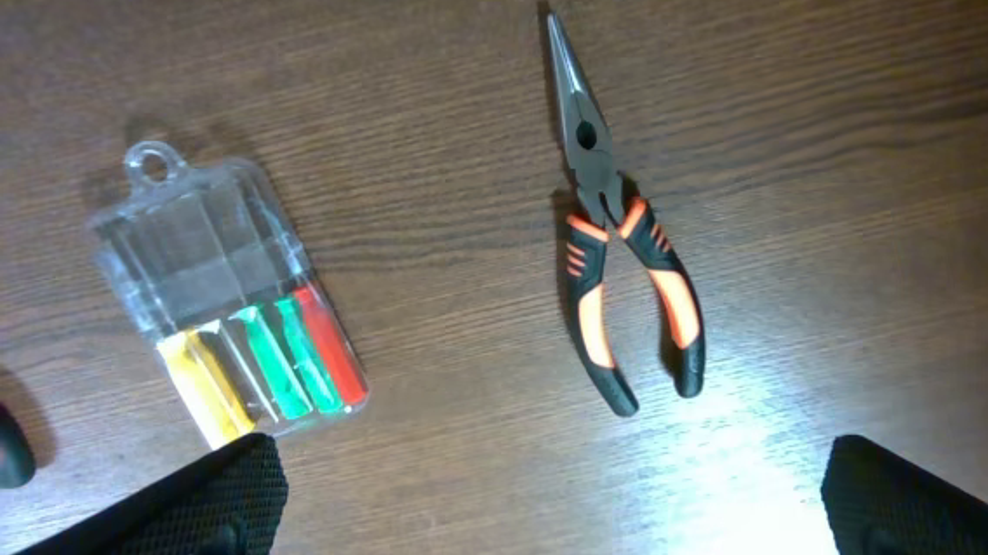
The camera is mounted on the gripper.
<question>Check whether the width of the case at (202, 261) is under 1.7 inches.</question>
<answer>Nope</answer>
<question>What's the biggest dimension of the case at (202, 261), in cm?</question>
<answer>13.1 centimetres</answer>
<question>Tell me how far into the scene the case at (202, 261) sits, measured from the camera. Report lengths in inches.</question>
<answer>9.0 inches</answer>
